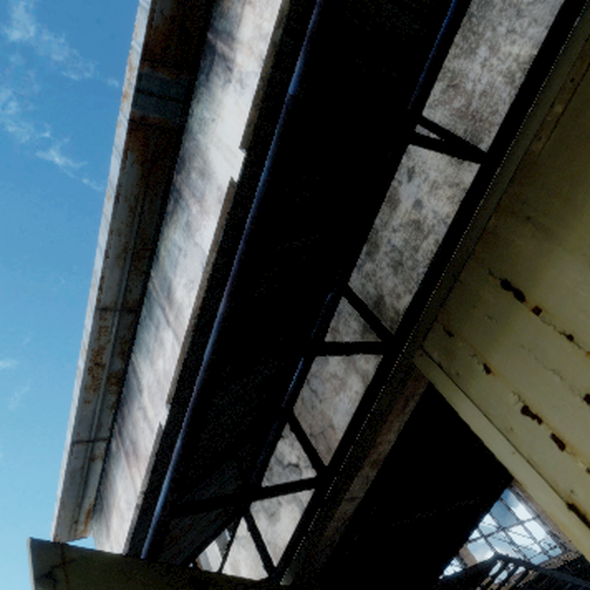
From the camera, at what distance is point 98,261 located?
29.6 ft

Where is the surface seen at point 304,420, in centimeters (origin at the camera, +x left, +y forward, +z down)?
(-10, 497, 118)

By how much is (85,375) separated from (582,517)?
8891 millimetres

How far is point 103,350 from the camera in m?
9.70

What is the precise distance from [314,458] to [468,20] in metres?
3.63

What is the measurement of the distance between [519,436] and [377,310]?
1517 millimetres

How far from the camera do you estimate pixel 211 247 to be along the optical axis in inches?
276

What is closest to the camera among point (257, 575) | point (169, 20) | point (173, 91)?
point (257, 575)

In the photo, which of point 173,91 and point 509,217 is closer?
point 509,217

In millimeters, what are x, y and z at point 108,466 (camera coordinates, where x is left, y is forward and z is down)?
(3699, 10973, 3465)

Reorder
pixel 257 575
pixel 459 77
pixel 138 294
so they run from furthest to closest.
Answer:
pixel 138 294
pixel 257 575
pixel 459 77

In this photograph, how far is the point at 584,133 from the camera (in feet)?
8.92

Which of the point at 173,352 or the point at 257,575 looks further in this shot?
the point at 173,352

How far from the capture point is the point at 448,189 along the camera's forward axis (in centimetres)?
356

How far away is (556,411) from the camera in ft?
9.13

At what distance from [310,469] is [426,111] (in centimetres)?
321

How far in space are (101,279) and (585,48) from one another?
7.82m

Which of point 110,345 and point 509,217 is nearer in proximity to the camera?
point 509,217

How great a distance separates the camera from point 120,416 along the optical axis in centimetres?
1036

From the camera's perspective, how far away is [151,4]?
7064 mm

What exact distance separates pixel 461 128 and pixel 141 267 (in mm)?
6735

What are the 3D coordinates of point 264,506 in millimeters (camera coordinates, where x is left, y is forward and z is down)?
(304, 5550, 2218)

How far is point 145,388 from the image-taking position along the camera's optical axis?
29.9ft
